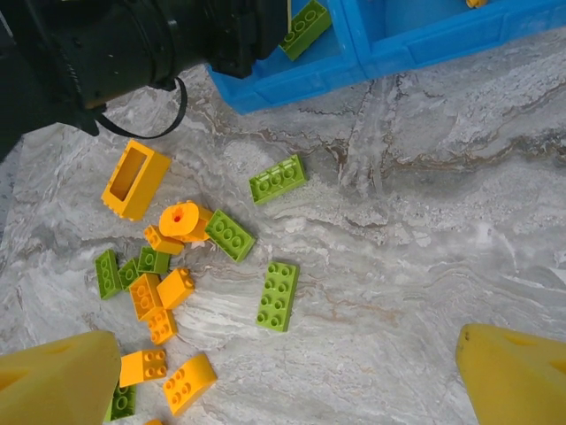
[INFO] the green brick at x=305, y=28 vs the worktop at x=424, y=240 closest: the worktop
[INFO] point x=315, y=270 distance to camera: 0.334m
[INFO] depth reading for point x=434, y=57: 0.300m
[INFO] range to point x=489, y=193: 0.276m
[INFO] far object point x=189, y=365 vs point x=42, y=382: point x=189, y=365
